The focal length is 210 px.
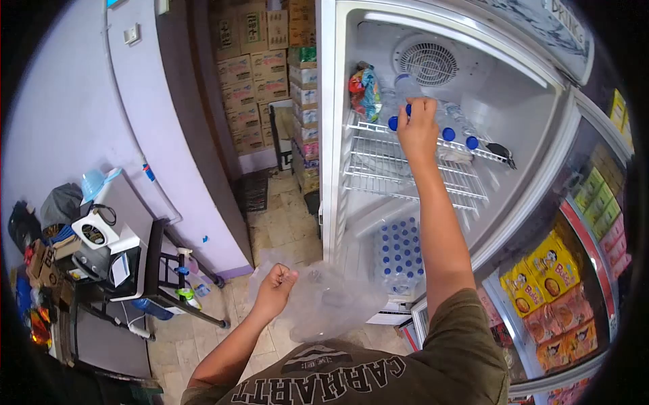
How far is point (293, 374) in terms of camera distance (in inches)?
9.40

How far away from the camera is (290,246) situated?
5.447 ft

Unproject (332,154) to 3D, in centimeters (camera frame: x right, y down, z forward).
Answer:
(2.1, -11.0, 43.4)

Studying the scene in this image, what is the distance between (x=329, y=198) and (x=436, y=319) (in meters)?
0.381

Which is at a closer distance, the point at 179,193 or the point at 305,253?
the point at 179,193

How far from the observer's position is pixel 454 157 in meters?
0.607

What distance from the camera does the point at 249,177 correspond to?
7.742ft

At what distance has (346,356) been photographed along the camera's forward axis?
0.286m

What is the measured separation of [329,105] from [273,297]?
1.206 ft

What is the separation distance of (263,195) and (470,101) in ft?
6.484

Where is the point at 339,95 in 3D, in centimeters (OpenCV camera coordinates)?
(3.0, -19.9, 33.3)

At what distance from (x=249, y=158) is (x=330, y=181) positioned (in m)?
2.023

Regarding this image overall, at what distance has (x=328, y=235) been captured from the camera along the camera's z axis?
654mm

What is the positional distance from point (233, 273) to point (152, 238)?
2.409 feet

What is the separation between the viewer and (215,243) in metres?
1.105

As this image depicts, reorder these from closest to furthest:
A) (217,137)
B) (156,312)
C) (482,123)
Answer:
(482,123) < (156,312) < (217,137)

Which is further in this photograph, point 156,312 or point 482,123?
point 156,312

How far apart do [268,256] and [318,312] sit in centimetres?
21.1

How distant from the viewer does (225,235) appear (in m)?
1.080

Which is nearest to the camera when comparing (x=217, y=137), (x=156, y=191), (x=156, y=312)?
(x=156, y=191)

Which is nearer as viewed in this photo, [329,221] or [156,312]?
[329,221]

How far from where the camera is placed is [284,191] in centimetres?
211.5

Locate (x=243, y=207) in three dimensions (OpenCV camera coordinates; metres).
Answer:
(-0.739, 0.005, 1.846)
